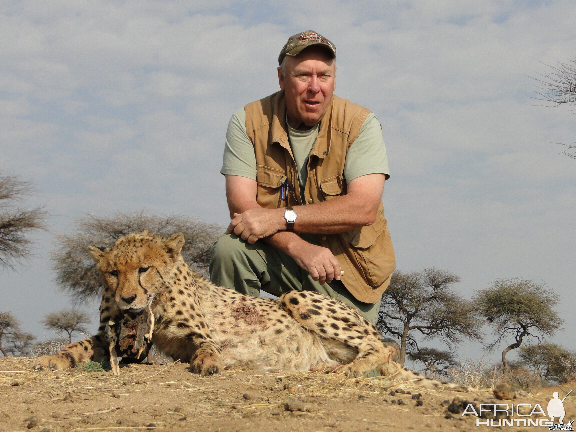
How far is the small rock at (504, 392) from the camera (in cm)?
252.7
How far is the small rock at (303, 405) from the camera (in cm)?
226.6
